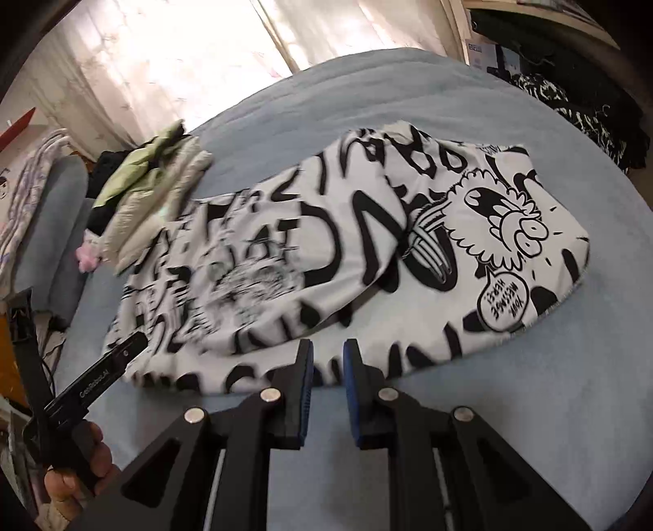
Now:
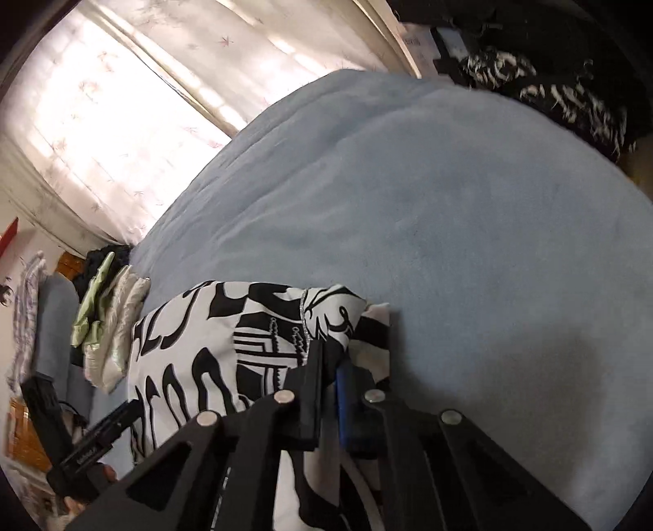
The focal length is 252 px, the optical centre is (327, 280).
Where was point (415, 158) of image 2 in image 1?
[510, 113]
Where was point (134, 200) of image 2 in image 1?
[172, 107]
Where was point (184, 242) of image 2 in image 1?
[273, 125]
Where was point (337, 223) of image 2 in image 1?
[474, 124]
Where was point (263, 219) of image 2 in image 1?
[399, 113]
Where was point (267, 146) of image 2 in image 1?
[365, 78]
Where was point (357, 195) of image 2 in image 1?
[481, 117]
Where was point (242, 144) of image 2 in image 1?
[319, 76]
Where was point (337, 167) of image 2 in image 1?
[457, 102]
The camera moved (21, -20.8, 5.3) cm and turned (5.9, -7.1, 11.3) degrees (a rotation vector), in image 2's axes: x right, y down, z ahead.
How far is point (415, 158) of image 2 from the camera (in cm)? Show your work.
Same point in image 1: (510, 113)
Lens distortion: too large to triangulate
Estimated depth ≈ 22.1 cm
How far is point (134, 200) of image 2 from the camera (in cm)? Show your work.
Same point in image 1: (172, 107)
Lens distortion: too large to triangulate
Estimated depth ≈ 102.0 cm
